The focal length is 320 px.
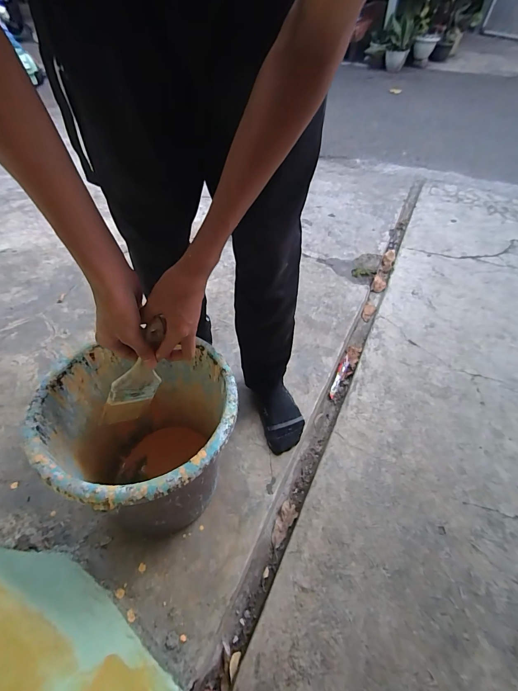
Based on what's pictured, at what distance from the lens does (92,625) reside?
1.477ft

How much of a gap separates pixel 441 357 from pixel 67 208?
1.07 meters

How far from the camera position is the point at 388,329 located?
110.1cm

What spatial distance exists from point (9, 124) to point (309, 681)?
880 millimetres

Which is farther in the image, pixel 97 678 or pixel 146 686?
pixel 146 686

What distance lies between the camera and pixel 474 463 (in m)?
0.79

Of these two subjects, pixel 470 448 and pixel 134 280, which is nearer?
pixel 134 280

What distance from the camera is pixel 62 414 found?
496 mm

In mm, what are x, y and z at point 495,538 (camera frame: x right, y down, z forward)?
(514, 419, 692)

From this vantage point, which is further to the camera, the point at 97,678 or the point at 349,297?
the point at 349,297

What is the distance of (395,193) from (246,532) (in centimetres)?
190.7

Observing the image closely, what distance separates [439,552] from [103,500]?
0.69 metres

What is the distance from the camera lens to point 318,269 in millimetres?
1308

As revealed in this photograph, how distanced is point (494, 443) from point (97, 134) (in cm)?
106.6

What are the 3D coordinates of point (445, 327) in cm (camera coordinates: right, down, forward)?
(65.9, -6.2, 112.2)

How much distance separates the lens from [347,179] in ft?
6.41

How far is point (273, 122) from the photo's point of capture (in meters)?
0.32

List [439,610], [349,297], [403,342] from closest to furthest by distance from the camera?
[439,610] → [403,342] → [349,297]

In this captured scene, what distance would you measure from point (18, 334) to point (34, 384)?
0.686 ft

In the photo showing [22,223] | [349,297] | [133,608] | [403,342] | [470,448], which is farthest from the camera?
[22,223]

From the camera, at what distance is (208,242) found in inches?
14.21

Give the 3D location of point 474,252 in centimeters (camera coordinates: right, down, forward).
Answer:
(99.5, -42.9, 146.4)

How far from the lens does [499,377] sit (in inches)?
37.76
